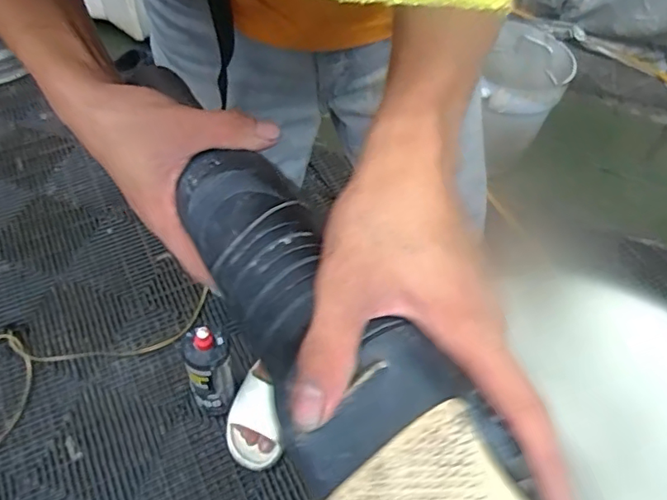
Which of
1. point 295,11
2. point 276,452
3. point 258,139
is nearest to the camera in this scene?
point 258,139

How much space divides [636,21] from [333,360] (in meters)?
1.940

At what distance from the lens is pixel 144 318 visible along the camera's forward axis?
1.227m

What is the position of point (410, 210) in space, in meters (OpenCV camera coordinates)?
(0.033, -0.017, 0.234)

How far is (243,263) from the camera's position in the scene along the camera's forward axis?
0.278m

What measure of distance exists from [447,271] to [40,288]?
4.117 ft

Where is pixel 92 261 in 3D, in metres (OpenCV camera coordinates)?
(-0.568, 0.028, 1.303)

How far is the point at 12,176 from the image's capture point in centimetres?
144.3

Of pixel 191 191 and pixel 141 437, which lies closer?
pixel 191 191

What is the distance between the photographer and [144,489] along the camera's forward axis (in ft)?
3.330

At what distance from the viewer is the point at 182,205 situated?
1.065 ft

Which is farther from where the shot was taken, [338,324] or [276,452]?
[276,452]

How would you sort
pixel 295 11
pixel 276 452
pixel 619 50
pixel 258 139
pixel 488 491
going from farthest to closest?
pixel 619 50 > pixel 276 452 > pixel 295 11 > pixel 258 139 > pixel 488 491

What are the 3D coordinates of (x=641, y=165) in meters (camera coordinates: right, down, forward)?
(0.912, -0.250, 1.635)

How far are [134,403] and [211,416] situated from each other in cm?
16.2

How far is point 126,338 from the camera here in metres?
1.198

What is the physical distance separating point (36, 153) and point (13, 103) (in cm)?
24.3

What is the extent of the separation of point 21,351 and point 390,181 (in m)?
1.135

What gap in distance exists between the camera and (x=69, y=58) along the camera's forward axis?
337 millimetres

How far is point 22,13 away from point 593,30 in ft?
6.212

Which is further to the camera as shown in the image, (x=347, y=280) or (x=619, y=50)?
(x=619, y=50)

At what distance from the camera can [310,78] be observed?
0.550m

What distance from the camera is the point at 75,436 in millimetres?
1068
